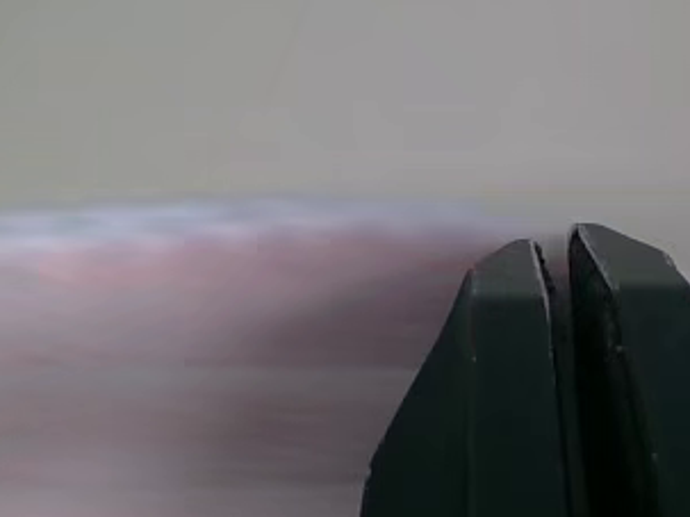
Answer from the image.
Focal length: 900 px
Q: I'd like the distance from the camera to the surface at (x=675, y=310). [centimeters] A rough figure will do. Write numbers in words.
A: Seven centimetres.
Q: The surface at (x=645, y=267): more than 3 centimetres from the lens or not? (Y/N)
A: Y.
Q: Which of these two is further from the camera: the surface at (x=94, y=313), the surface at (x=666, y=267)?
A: The surface at (x=94, y=313).
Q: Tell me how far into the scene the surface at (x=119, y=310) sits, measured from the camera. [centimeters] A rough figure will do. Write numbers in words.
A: Eleven centimetres.
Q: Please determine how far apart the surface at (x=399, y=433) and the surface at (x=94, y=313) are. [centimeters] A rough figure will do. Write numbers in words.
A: Five centimetres.
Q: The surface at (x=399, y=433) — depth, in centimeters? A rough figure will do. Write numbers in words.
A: Seven centimetres.
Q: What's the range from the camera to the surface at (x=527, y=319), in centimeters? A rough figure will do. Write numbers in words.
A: Seven centimetres.
